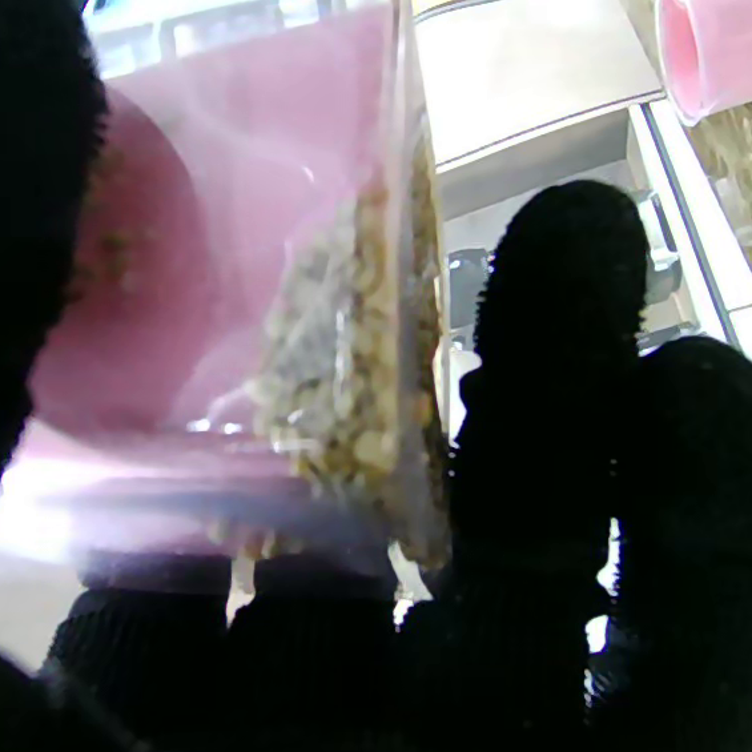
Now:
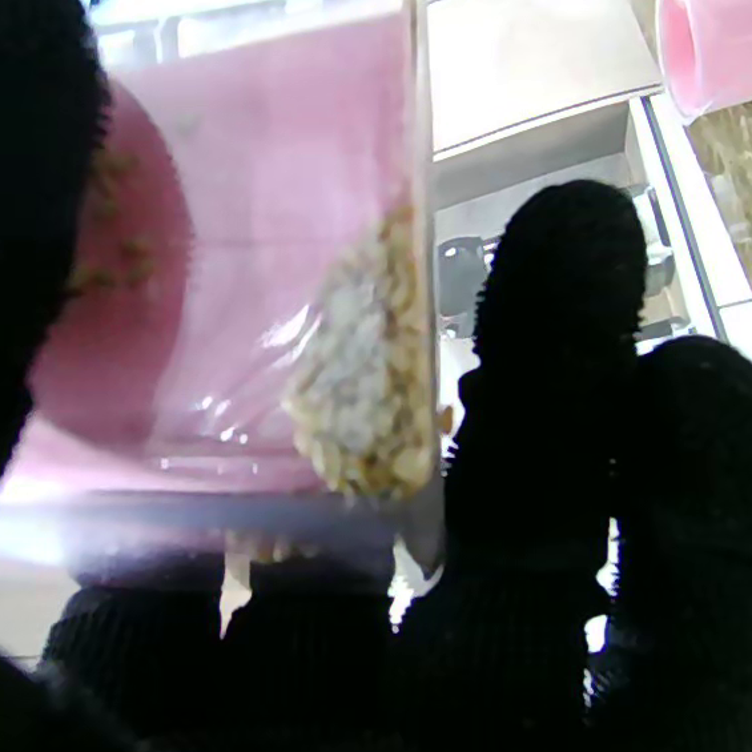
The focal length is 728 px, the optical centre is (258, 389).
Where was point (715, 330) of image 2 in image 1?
[725, 334]
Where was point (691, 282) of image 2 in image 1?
[699, 287]
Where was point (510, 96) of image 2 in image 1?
[509, 107]
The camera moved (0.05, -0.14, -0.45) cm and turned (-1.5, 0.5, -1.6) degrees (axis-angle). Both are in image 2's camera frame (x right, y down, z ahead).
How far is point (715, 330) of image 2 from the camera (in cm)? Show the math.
In image 1: (725, 334)
Lens distortion: small
Corrected for the turn = (725, 334) rotated by (1.5, -0.5, 1.6) degrees = (719, 328)
Disparity in x = 719 - 715 = 4 px, too small to triangulate
Depth by eye ≈ 66.0 cm
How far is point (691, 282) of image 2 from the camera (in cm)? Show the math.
In image 1: (699, 287)
Lens distortion: small
Corrected for the turn = (699, 287) rotated by (1.5, -0.5, 1.6) degrees = (695, 280)
Disparity in x = 695 - 691 = 4 px, too small to triangulate
Depth by eye ≈ 69.7 cm
